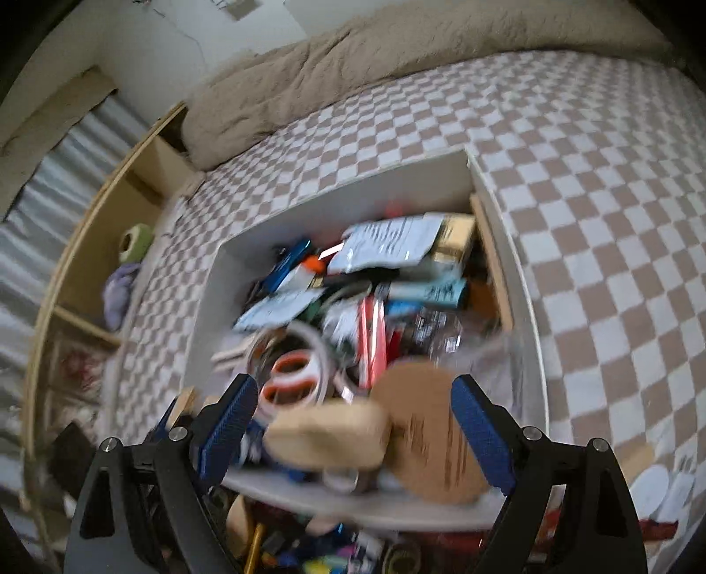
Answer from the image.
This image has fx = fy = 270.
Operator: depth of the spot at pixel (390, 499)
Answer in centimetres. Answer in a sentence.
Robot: It's 14.4 cm away.
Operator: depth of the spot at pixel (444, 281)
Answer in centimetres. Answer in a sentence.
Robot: I'd estimate 20.0 cm.
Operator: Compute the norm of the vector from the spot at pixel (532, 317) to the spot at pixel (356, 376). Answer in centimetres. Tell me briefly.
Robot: Roughly 12.8 cm.
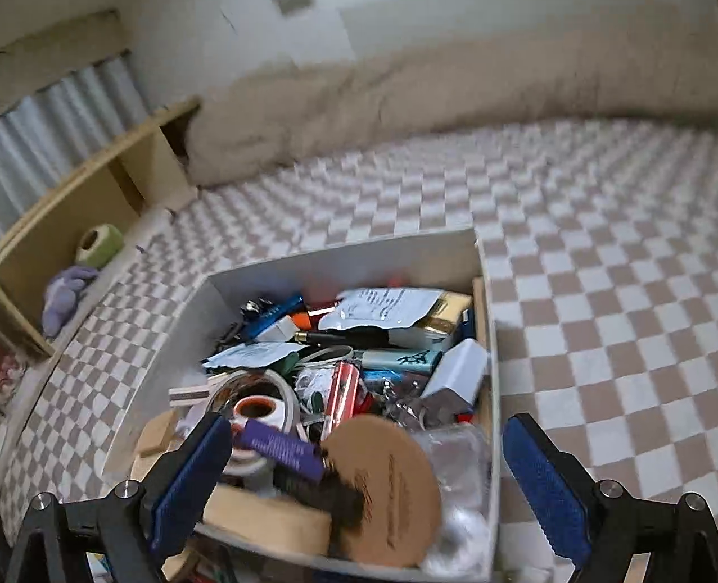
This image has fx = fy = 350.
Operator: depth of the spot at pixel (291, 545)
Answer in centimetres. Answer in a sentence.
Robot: It's 14.2 cm away.
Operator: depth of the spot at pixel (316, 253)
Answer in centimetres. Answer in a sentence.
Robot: I'd estimate 34.1 cm.
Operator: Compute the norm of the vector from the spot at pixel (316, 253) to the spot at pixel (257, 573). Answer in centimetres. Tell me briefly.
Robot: Roughly 30.9 cm.
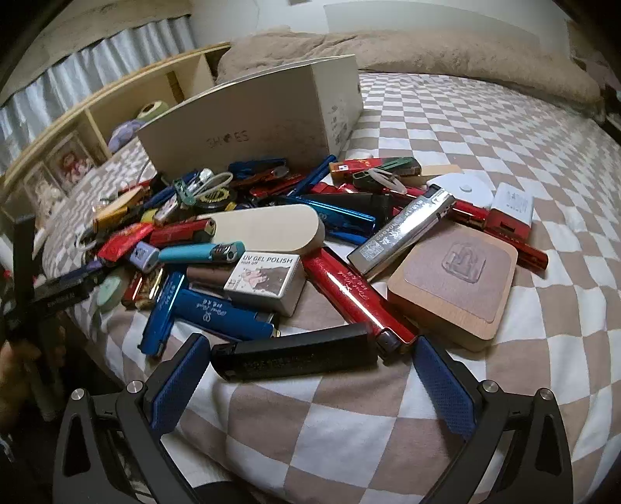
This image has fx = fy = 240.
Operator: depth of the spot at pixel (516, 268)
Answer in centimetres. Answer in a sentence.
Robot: It's 11.1 cm away.
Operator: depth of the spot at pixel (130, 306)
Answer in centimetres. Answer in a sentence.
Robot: I'd estimate 15.6 cm.
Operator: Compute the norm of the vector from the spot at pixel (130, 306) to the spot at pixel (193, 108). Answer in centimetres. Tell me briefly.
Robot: Roughly 22.7 cm.
